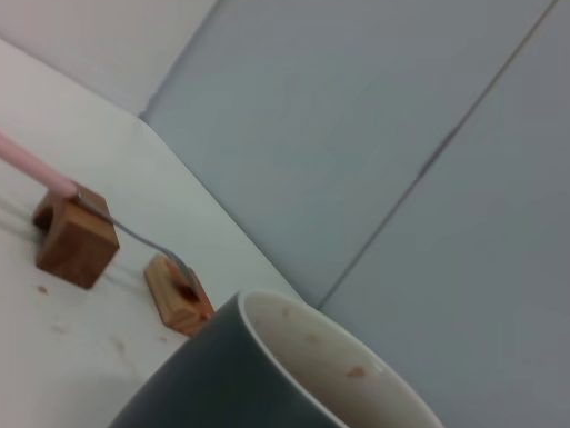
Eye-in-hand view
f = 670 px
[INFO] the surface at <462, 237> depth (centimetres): 54
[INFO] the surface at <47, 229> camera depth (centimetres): 37
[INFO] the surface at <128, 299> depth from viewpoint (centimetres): 36
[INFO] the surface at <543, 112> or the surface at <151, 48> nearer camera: surface at <543, 112>
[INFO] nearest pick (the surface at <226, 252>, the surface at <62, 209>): surface at <62, 209>
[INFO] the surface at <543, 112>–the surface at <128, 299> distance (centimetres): 35
